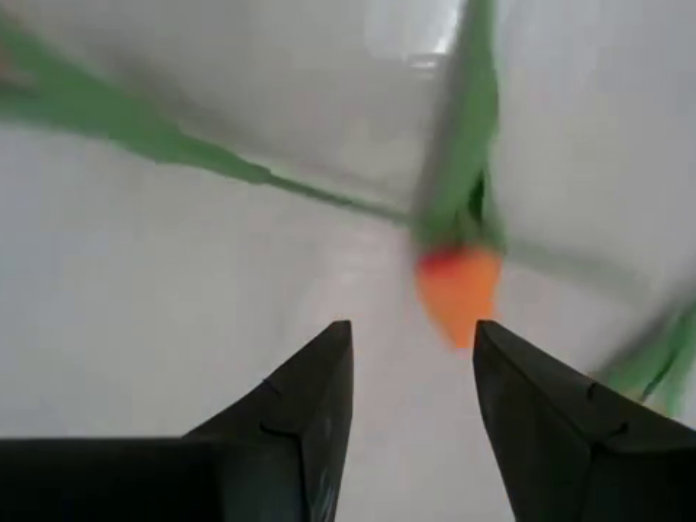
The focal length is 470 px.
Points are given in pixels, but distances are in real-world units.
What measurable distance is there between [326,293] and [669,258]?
0.163 metres

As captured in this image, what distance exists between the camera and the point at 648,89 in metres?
0.177

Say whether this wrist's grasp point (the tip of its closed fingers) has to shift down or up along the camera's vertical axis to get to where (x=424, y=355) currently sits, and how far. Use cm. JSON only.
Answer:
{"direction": "down", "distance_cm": 2.8}

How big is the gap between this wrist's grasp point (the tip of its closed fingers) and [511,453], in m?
0.034

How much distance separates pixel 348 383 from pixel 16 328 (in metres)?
0.189

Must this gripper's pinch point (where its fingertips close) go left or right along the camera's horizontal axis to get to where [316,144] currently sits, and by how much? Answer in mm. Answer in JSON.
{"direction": "left", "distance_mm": 27}

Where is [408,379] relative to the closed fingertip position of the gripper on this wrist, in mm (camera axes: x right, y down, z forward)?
(16, 42, 131)

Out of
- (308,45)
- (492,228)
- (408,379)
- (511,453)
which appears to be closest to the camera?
(511,453)

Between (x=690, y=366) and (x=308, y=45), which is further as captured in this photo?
(x=690, y=366)

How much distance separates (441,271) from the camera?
20.6cm

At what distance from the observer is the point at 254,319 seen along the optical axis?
21.7cm

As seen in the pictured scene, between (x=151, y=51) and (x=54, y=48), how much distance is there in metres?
0.032

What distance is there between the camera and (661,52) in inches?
6.73

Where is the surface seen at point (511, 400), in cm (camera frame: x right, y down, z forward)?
(2.8, 2.4, 7.9)

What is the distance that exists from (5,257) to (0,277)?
0.011 metres

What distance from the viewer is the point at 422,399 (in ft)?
0.809

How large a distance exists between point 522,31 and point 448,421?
194mm

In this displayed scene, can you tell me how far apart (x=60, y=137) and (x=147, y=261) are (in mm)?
56

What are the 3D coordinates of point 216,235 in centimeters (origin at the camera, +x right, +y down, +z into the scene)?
(-5.4, -1.0, 19.6)

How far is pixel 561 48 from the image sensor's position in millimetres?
169

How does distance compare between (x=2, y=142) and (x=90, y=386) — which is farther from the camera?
(x=90, y=386)

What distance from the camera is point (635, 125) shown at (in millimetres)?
183

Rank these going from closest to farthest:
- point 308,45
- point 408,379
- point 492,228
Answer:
point 308,45, point 492,228, point 408,379

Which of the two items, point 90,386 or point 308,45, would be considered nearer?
point 308,45

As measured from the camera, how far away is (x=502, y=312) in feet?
0.732

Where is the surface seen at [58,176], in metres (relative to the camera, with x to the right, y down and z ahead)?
(-0.110, -0.032, 0.181)

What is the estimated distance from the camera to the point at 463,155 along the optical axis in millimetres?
185
